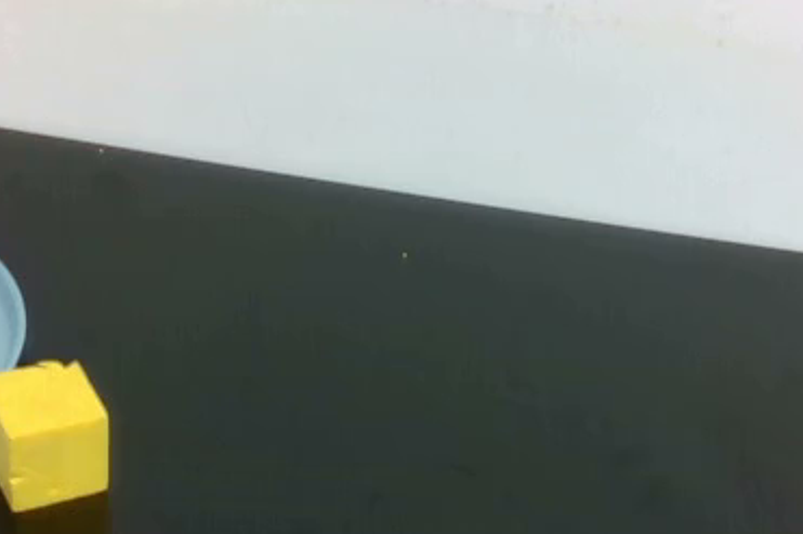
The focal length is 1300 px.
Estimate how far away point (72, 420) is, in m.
0.335
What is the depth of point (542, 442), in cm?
39.2
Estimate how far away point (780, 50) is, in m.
0.456
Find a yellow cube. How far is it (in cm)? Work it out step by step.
Position in the image: (46, 437)
Opposite edges: (29, 366), (62, 503)
Size in the image = √((62 - 29)² + (503 - 366)²) = 141 px
True size ≈ 3.8 cm
Distance from the camera = focal length · true size / size in the image = 1300 · 3.8 / 141 = 35.0 cm
